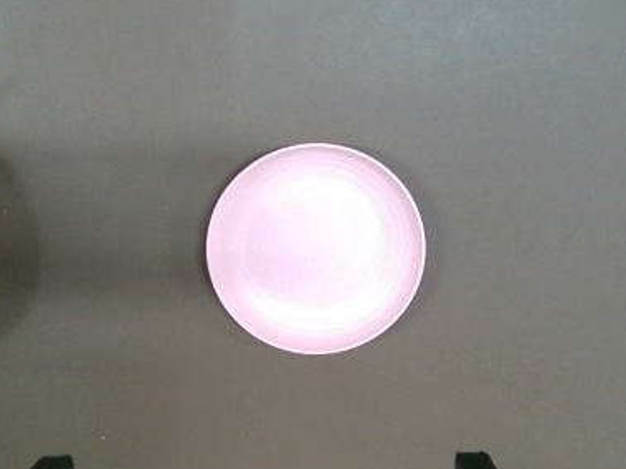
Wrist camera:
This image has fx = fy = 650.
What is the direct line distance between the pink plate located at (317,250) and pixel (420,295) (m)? 0.108 m
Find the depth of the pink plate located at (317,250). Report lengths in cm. 58.8 cm
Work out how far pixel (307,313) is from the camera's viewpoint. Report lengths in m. 0.601 m
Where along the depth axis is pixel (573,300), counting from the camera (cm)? 60.8 cm
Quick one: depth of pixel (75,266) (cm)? 60.2 cm
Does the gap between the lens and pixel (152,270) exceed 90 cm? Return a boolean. False
